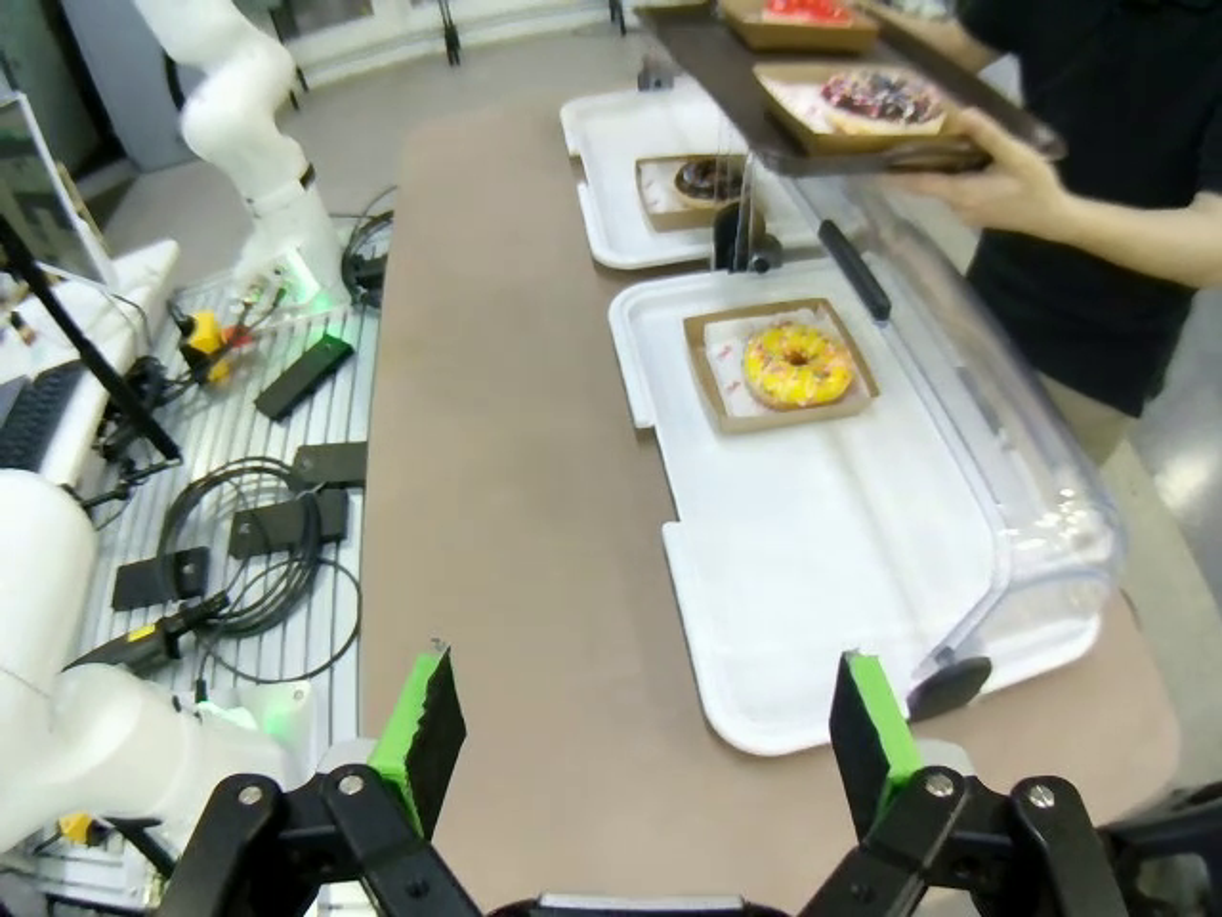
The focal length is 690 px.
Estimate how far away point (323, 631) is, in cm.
67.4
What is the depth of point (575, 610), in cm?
50.1
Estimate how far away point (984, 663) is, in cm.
37.2
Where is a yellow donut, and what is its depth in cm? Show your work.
Pixel: (797, 365)
Opposite edges: (743, 366), (854, 366)
Size in the image = 854 - 743 = 111 px
Real size: about 9.7 cm
Depth = focal length * real size / size in the image = 690 * 9.7 / 111 = 60.3 cm
